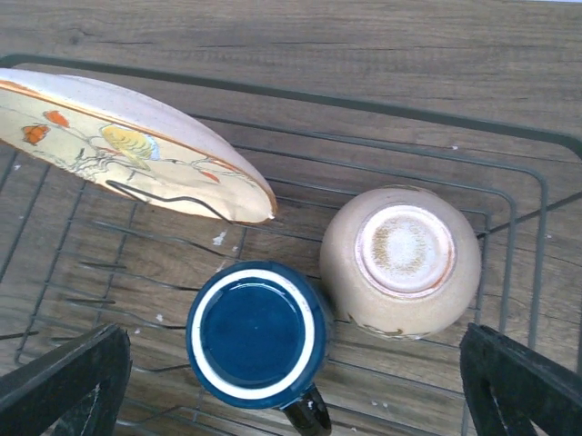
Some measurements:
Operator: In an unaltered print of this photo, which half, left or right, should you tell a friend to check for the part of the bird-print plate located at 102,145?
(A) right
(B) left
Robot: (B) left
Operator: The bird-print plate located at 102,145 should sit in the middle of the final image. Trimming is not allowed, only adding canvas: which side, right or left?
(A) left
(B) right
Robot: (A) left
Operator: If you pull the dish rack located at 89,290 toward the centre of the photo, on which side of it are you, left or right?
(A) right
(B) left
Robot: (A) right
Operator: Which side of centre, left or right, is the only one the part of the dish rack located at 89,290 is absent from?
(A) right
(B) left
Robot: (A) right
